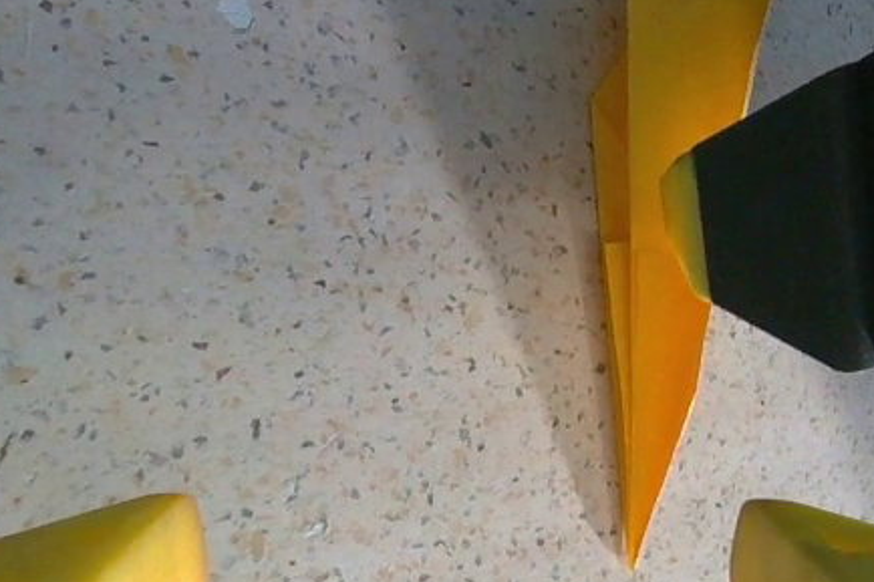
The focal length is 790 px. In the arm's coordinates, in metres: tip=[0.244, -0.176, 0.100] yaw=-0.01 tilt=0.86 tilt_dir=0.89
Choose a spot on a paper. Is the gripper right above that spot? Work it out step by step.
Paper: pixel (677, 87)
Where the gripper would land: (219, 470)
Gap right in the picture ≈ 0.128 m
Gap up in the picture ≈ 0.108 m
Picture right, in the arm's axes = (cos(yaw), sin(yaw)) = (cos(-0.01), sin(-0.01)) = (1.000, -0.010)
Picture up, in the arm's axes = (-sin(yaw), cos(yaw)) = (0.010, 1.000)
Move = gap right * picture right + gap up * picture up = 0.128 * (1.000, -0.010) + 0.108 * (0.010, 1.000) = (0.129, 0.107) m
Goal = tip + move = (0.244, -0.176) + (0.129, 0.107) = (0.373, -0.069) m
Distance to move = sqrt(0.129^2 + 0.107^2) = 0.168 m
Lined up (within 0.02 m)? 0.168 >= 0.02, so no
